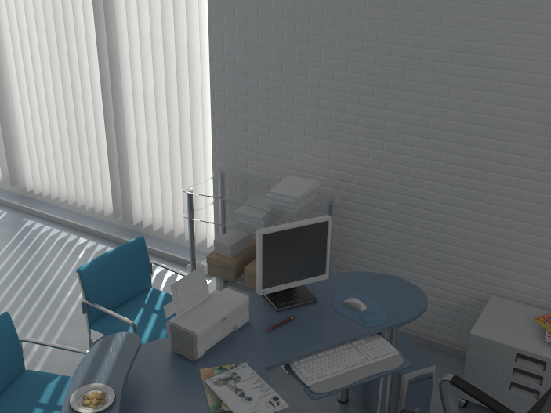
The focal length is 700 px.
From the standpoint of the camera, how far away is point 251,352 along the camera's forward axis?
2.94 meters

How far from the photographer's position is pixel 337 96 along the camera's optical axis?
13.1ft

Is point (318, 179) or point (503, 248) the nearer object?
point (503, 248)

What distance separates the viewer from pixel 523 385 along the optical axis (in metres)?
3.54

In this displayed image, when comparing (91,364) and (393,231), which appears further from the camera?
(393,231)

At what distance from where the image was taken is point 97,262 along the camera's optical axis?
3.76 metres

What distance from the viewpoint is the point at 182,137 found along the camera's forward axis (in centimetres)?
478

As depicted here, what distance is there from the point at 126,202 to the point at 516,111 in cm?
301

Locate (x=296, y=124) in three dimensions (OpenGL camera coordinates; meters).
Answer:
(0.13, 0.50, -4.21)

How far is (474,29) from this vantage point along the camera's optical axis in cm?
349

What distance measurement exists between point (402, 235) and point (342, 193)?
43cm

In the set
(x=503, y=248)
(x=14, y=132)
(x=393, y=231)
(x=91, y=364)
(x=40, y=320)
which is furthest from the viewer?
(x=14, y=132)

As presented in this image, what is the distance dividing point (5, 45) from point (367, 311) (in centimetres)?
374

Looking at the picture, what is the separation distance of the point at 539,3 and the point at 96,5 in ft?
9.48

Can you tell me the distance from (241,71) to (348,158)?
0.85 m

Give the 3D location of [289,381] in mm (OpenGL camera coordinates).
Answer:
(79, -993, -3942)

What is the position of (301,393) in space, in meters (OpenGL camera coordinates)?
(0.14, -1.04, -3.85)

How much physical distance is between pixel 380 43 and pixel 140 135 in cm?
201

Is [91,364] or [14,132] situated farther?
[14,132]

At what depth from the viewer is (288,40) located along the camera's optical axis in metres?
4.03

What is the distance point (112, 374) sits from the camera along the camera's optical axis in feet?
8.43

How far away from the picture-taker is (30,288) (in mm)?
4782

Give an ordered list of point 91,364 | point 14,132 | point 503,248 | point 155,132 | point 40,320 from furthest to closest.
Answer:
point 14,132
point 155,132
point 40,320
point 503,248
point 91,364
